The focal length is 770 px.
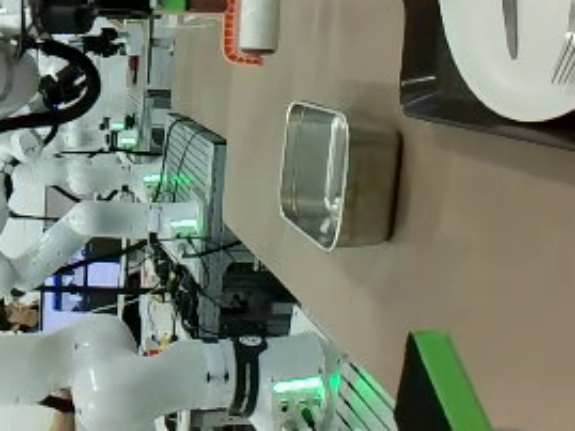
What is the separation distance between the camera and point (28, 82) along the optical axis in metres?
0.95

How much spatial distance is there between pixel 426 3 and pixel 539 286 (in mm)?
253

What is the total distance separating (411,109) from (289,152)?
0.792 ft

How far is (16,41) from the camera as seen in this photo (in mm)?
894

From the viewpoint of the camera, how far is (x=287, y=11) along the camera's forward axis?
103.0 cm

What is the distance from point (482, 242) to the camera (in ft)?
1.83

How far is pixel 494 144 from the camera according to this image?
54.7 cm

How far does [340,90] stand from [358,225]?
0.22m

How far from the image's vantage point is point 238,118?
1.26 meters

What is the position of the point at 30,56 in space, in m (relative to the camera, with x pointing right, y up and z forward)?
(-0.332, 0.206, 0.954)

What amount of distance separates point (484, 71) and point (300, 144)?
33.2cm

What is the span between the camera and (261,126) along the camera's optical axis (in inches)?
44.41

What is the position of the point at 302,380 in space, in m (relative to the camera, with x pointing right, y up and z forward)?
(0.026, -0.256, 1.183)

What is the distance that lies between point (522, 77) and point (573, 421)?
0.22m

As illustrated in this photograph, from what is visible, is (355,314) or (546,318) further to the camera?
(355,314)

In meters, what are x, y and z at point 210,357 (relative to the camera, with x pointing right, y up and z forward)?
(-0.115, -0.218, 1.169)

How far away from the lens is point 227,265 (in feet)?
7.69

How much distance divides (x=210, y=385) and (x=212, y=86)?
1410 mm

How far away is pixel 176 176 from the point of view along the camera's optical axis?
9.410ft
